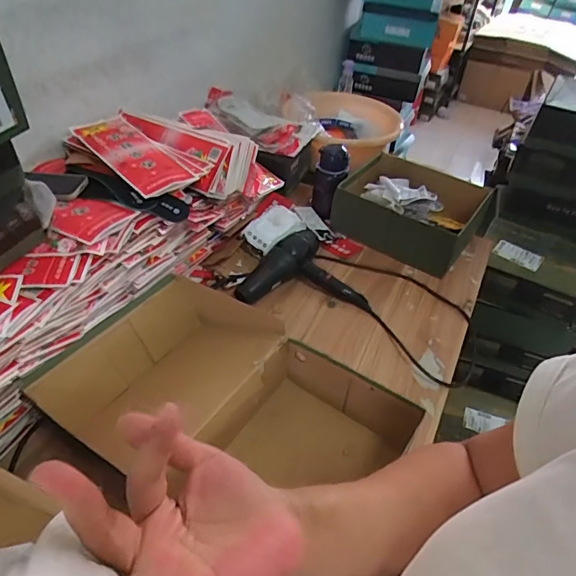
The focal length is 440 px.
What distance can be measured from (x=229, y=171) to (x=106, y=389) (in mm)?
532

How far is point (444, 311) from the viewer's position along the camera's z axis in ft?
3.29

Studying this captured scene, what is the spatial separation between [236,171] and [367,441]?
64.4 centimetres

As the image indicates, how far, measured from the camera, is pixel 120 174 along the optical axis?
84.7 cm

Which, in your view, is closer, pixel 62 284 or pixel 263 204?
pixel 62 284

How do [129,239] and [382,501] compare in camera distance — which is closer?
[382,501]

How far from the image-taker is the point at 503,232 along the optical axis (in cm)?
148.3

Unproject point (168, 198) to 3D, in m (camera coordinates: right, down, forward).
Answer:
(-0.228, -0.170, 0.847)

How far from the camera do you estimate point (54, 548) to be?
197mm

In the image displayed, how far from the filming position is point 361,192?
1168 mm

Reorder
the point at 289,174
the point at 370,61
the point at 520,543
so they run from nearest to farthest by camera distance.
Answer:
the point at 520,543 → the point at 289,174 → the point at 370,61

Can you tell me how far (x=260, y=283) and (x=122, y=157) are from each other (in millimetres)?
375

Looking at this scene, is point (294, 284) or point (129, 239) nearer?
point (129, 239)

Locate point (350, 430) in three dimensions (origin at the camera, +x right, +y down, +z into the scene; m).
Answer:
(0.108, 0.247, 0.771)

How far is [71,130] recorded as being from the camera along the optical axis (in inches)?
37.34

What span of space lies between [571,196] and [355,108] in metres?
0.84

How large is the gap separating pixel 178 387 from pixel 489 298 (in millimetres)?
912

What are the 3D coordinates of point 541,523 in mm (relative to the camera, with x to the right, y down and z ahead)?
(118, 109, 207)

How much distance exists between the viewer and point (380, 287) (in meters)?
1.05

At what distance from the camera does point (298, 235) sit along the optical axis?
1.02 meters

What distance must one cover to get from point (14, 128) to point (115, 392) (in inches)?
18.01

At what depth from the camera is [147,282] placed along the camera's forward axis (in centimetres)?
87.4

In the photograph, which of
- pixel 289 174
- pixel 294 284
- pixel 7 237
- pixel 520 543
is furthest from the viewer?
pixel 289 174
